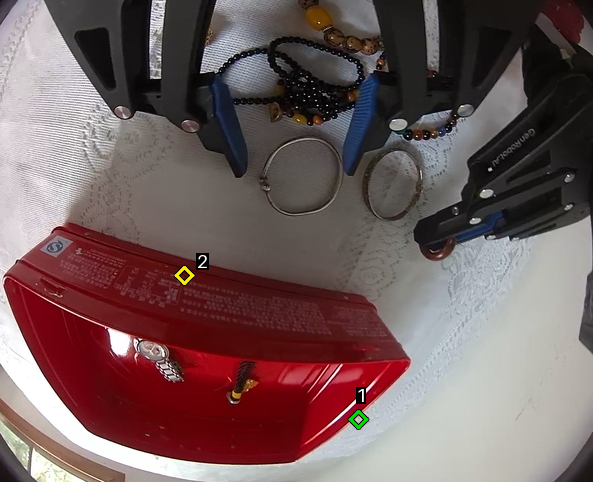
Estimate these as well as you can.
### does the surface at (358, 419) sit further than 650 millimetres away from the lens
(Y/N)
N

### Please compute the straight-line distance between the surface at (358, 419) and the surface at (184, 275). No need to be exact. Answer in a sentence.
From the surface at (358, 419) to the surface at (184, 275) it is 392 millimetres.

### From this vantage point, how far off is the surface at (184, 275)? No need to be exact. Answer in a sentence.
The surface at (184, 275) sits 120 millimetres from the camera.

